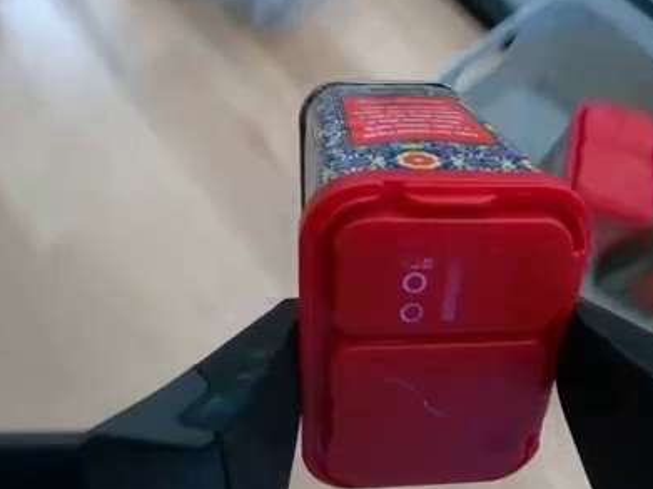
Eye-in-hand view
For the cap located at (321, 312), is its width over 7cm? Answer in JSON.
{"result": false}
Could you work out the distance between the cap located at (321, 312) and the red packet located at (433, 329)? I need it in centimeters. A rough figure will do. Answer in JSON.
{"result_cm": 2}
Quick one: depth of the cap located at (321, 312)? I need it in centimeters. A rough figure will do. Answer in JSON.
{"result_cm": 9}
